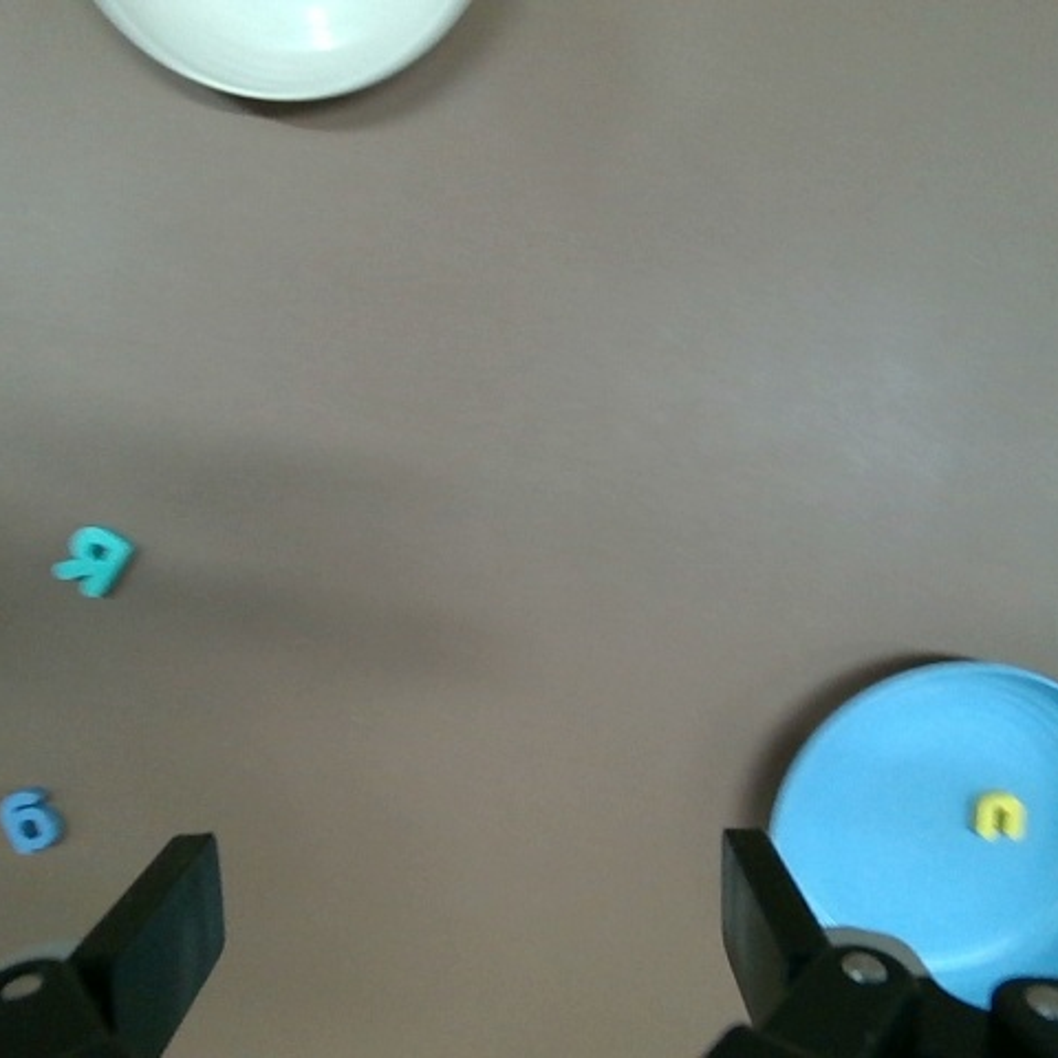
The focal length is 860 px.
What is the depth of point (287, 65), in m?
0.403
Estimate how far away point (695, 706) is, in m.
0.453
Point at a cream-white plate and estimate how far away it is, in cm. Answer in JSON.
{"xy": [256, 49], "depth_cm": 40.4}
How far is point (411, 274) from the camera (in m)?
0.425
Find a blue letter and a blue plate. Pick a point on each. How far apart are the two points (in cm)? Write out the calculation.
Blue letter: pixel (100, 552), depth ≈ 43.9 cm
Blue plate: pixel (873, 836), depth ≈ 45.6 cm
Offset across the image ≈ 43.6 cm
Depth offset = 45.6 − 43.9 = 1.7 cm
Distance = √(offset across the image² + depth offset²) = √(43.6² + 1.7²) = 43.6 cm
